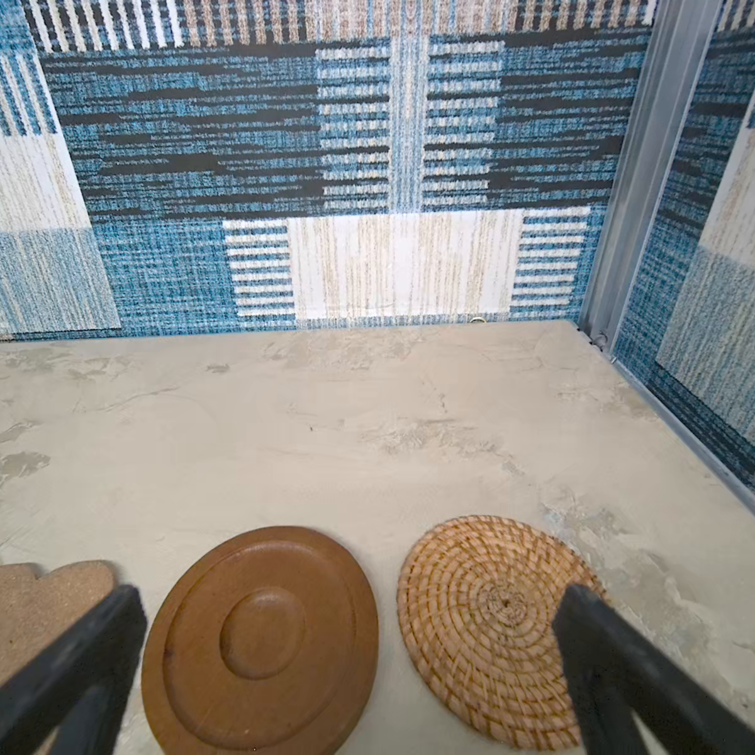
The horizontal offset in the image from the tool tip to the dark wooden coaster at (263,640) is 40 mm left.
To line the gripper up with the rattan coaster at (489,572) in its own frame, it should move 77 mm right and 106 mm down.
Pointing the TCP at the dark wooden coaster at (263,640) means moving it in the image down.
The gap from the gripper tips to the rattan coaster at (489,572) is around 163 mm.
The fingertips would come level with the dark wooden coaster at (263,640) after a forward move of 67 mm.
